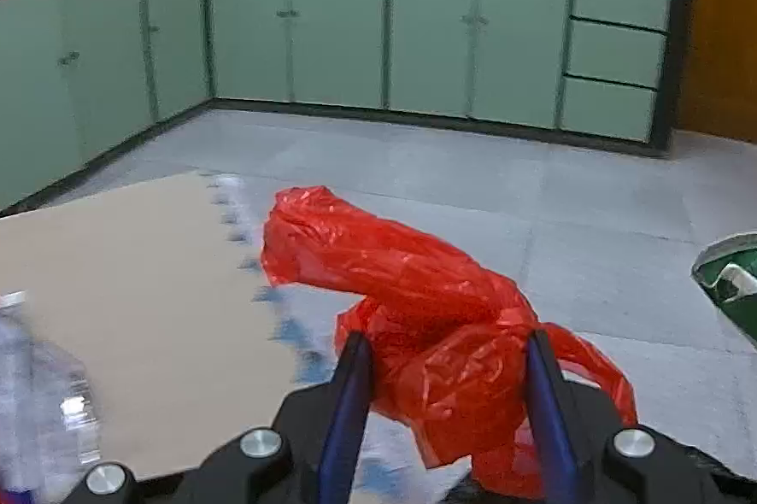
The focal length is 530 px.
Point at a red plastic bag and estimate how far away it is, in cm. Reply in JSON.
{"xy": [437, 335], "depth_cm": 11.2}
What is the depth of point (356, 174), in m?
1.747
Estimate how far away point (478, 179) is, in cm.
174.2
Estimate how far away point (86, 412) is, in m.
0.209
